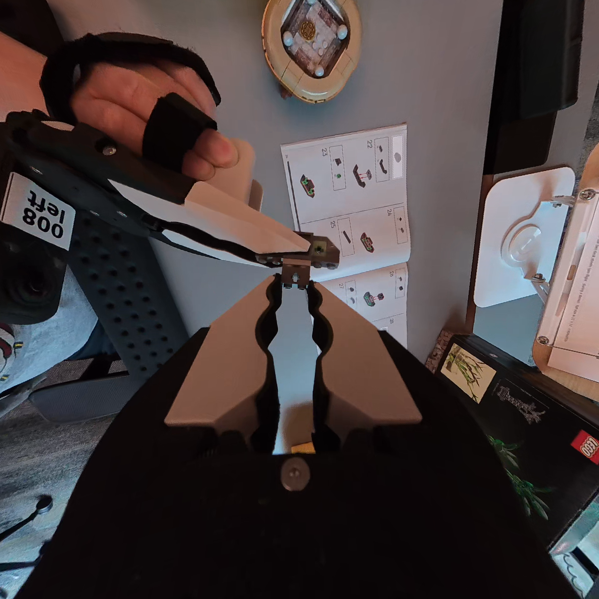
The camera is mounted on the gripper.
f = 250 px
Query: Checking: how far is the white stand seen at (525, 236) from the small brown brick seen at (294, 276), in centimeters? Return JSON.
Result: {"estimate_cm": 49.8}
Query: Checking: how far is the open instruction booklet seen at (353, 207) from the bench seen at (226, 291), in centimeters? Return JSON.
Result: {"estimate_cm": 22.6}
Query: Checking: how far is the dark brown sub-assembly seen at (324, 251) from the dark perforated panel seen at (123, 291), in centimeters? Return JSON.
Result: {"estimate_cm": 30.9}
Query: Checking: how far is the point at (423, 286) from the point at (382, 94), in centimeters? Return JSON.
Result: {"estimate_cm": 29.2}
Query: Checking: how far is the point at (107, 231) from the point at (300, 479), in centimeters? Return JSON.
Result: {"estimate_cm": 35.9}
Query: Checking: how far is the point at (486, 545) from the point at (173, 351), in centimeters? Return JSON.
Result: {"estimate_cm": 40.1}
